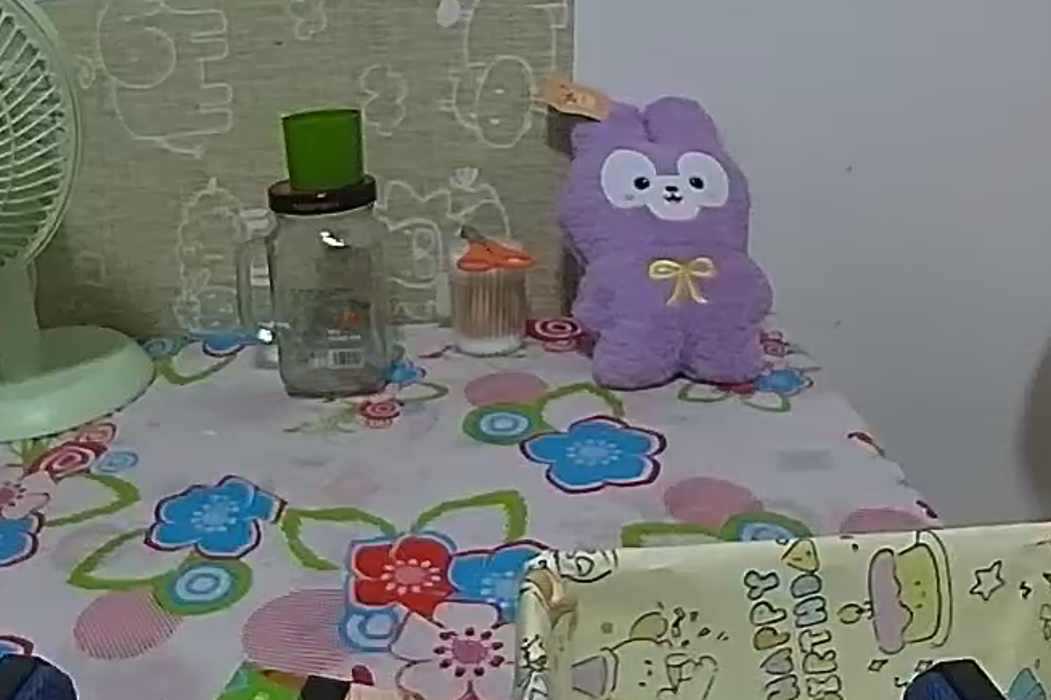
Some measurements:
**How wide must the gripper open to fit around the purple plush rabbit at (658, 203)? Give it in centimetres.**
approx. 12.1 cm

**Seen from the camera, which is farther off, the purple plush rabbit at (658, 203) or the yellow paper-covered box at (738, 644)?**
the purple plush rabbit

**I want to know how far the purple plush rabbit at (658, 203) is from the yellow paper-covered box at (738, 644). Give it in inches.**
approx. 16.3 in

